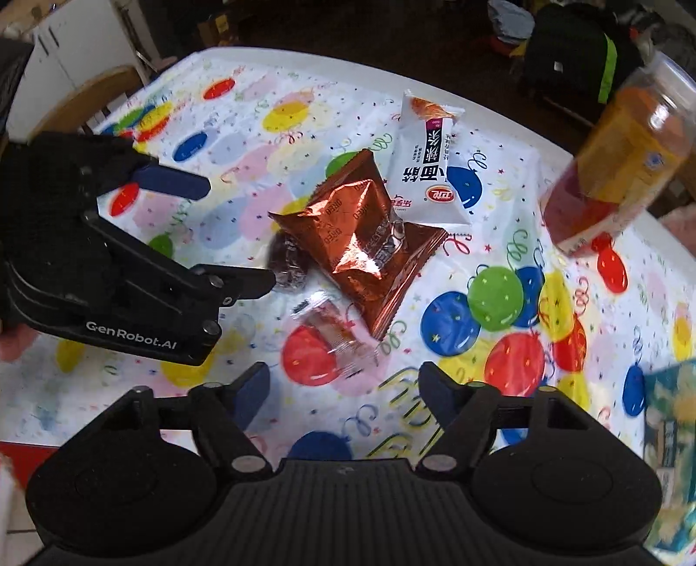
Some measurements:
### in the picture how much farther away the spot at pixel (121,133) is than the small candy at (335,335)
4.4 inches.

### in the picture how much farther away the spot at pixel (543,182) is than the spot at pixel (379,268)
2.4 inches.

### in the picture how much farther away the spot at pixel (520,54) is than the spot at pixel (174,94)
31.8 inches.

### Would you say the spot at pixel (369,339) lies more than 4.1 inches from where the camera is? Reply YES or NO.
YES.

### How far is the spot at pixel (329,254) from me, looking through this camera?
7.5 inches.

### What's the spatial distance between the spot at pixel (121,133) and the small candy at (335,335)?
15.6 inches.

